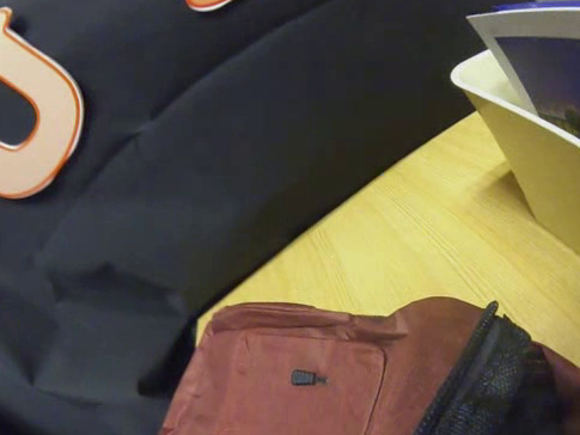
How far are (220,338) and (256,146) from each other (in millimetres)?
299

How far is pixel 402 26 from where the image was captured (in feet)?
1.502

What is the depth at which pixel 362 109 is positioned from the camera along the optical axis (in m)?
0.529

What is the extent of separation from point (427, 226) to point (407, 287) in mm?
102

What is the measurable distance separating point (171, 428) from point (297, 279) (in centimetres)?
30.7

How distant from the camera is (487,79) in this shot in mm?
290

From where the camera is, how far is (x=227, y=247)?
618 millimetres

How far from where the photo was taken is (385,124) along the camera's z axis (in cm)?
55.4

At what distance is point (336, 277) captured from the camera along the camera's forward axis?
49.3cm

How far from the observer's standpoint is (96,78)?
42.8 centimetres

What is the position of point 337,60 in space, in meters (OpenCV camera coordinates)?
(0.054, -0.246, 0.475)

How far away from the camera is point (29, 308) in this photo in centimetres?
56.8

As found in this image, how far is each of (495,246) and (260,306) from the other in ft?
0.835

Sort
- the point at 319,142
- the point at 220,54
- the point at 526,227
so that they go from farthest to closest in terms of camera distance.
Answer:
the point at 319,142
the point at 220,54
the point at 526,227

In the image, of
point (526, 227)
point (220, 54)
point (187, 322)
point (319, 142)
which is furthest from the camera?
point (187, 322)

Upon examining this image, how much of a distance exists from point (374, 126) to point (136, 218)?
385 mm

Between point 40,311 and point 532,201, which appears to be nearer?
point 532,201

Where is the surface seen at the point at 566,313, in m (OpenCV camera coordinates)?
(0.226, 0.077, 0.243)

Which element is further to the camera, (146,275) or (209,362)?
(146,275)

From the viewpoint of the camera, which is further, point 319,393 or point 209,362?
point 209,362

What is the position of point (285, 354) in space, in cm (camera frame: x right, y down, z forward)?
(-0.6, 14.1, 32.7)

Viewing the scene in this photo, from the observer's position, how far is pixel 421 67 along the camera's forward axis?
1.649ft

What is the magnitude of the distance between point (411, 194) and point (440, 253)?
15.0cm
